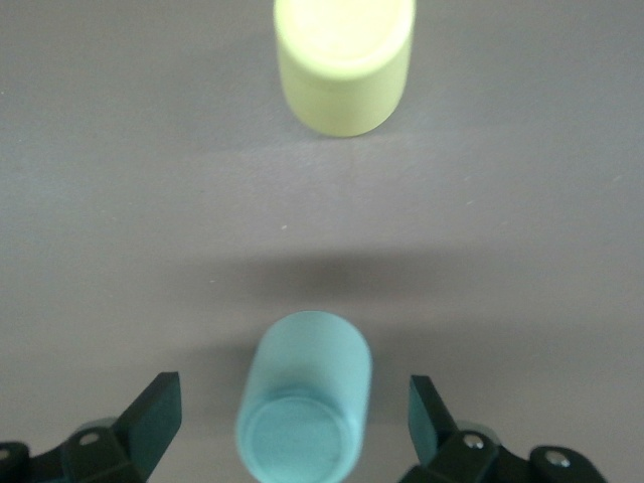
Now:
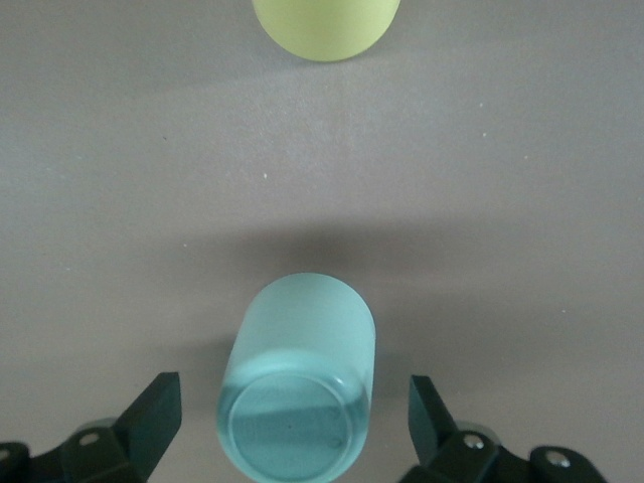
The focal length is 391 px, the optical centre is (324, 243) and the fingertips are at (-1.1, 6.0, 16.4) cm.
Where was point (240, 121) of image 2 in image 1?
[266, 180]
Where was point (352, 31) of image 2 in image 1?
[362, 119]
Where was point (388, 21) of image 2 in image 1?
[392, 109]
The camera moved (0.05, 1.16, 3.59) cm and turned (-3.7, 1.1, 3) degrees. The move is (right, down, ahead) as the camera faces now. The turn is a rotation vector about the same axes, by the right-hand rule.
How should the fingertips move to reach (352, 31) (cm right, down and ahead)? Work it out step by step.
Same point in image 1: (362, 119)
Lens distortion: small
With the camera's turn undone = (362, 119) rotated by (3.7, -1.1, -3) degrees = (348, 89)
Parallax in y = 89 − 31 = 58 px
Pixels from centre = 89 − 243 = -154 px
Depth = (focal length × move down − pixels from centre × move ahead) / parallax = (391 × 1.16 − (-154) × 3.59) / 58 = (453.56 − (-552.86)) / 58 = 1006.42 / 58 = 17.4 cm
Right of the camera = (x − centre x) × depth / focal length = (352 − 324) × 17.4 / 391 = 1.2 cm
Down from the camera = (y − centre y) × depth / focal length = (31 − 243) × 17.4 / 391 = -9.4 cm
Offset = (right, down, depth) − fingertips = (1.2, -9.4, 17.4) − (-1.1, 6.0, 16.4) = (2.3, -15.4, 1.0) cm
Between the fingers? no
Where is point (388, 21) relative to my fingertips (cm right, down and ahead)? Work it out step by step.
Same point in image 1: (392, 109)
Lens distortion: small
With the camera's turn undone = (392, 109) rotated by (3.7, -1.1, -3) degrees = (378, 77)
Parallax in y = 77 − 21 = 56 px
Pixels from centre = 77 − 243 = -166 px
Depth = (focal length × move down − pixels from centre × move ahead) / parallax = (391 × 1.16 − (-166) × 3.59) / 56 = (453.56 − (-595.94)) / 56 = 1049.5 / 56 = 18.7 cm
Right of the camera = (x − centre x) × depth / focal length = (388 − 324) × 18.7 / 391 = 3.1 cm
Down from the camera = (y − centre y) × depth / focal length = (21 − 243) × 18.7 / 391 = -10.6 cm
Offset = (right, down, depth) − fingertips = (3.1, -10.6, 18.7) − (-1.1, 6.0, 16.4) = (4.2, -16.6, 2.3) cm
Between the fingers? no
